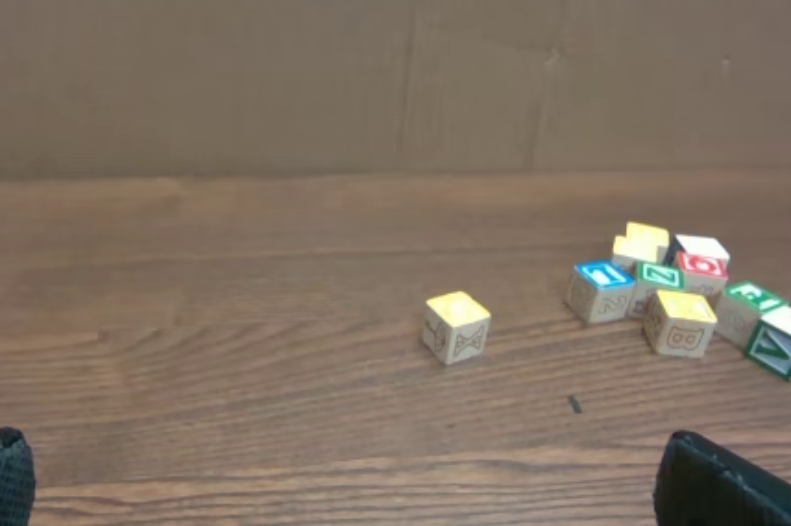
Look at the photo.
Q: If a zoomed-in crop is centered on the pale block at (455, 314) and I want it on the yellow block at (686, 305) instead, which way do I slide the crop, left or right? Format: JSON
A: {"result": "right"}
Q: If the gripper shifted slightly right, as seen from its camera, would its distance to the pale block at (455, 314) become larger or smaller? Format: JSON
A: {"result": "smaller"}
